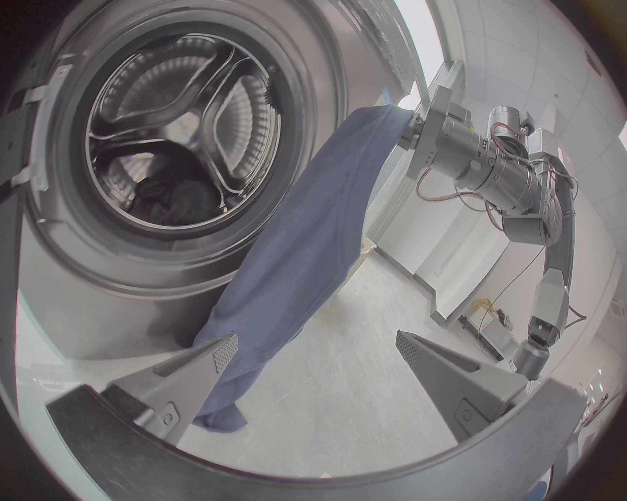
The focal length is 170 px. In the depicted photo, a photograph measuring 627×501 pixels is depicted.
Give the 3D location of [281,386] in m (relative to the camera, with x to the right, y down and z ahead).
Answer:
(-0.091, 0.388, 0.395)

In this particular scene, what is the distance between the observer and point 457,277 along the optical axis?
1.65 m

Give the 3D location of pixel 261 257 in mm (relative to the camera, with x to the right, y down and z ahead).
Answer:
(-56, 9, 179)

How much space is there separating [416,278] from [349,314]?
1.91 m

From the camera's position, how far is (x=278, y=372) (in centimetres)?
42.8

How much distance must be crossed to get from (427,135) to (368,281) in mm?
1318

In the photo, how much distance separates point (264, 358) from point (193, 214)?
32.8 cm

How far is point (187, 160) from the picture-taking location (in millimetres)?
337

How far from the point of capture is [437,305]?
147.4 centimetres

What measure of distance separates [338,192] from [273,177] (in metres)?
0.16

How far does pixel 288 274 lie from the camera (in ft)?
0.57

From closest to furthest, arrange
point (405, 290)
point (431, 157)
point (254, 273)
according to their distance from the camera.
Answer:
1. point (431, 157)
2. point (254, 273)
3. point (405, 290)

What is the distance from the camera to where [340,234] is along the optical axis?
156 millimetres

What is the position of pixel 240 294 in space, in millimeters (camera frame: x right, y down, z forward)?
(-89, 54, 194)

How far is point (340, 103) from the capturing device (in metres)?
0.21

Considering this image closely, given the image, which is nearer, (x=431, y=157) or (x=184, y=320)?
(x=431, y=157)

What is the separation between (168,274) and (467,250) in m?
2.75

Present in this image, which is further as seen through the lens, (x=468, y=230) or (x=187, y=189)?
(x=468, y=230)

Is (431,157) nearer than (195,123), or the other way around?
(431,157)

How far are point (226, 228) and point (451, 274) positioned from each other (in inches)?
104.11

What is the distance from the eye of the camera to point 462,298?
1.25 metres

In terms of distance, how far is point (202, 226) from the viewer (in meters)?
0.27

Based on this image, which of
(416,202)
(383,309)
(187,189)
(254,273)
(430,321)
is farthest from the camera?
(416,202)
